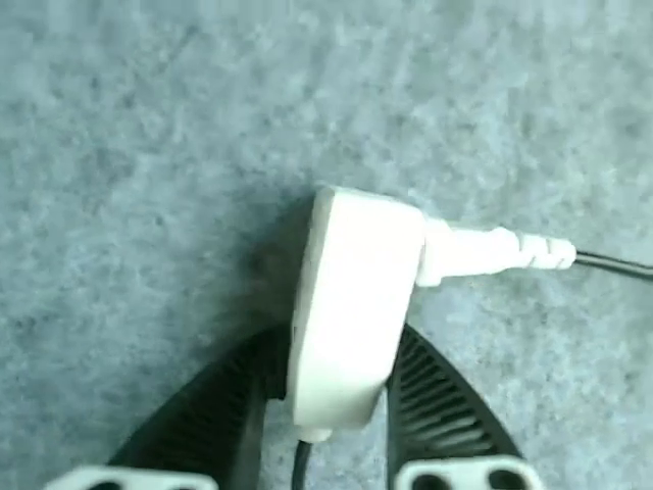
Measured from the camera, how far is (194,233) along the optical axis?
10.8 centimetres

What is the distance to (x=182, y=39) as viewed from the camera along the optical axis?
0.099m

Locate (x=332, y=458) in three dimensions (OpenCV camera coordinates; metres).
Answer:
(-0.002, 0.058, 0.127)

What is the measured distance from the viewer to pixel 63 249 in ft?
0.340

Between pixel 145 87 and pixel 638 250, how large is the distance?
134 mm

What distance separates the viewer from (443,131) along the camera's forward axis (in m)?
0.113

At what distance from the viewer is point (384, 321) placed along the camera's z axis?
0.094 meters

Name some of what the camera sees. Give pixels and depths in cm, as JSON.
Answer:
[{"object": "seated plug", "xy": [480, 253], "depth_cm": 10.3}, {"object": "held socket", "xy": [352, 296], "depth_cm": 9.3}]

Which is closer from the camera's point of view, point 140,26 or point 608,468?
point 140,26

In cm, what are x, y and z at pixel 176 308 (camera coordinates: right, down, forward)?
(-3.9, 1.5, 11.1)

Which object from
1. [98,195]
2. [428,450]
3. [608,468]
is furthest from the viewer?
[608,468]

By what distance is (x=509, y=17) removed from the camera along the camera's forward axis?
0.110 m

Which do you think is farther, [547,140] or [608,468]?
[608,468]

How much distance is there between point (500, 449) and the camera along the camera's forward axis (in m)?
0.082

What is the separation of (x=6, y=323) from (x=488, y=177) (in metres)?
0.120

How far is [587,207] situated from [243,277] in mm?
93

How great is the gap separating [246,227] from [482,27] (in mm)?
73

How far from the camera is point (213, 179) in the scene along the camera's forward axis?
0.106 metres
